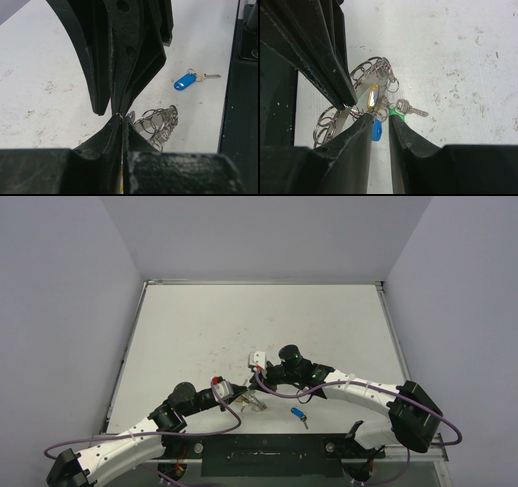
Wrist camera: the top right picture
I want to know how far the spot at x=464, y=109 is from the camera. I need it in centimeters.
Around 28.5 cm.

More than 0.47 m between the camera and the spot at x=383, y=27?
No.

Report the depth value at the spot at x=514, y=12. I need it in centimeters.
Around 33.9 cm.

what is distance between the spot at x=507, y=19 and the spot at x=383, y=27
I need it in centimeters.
Around 23.7 cm.

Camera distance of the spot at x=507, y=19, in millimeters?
Around 334 mm.

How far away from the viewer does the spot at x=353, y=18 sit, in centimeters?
Around 31.7 cm.

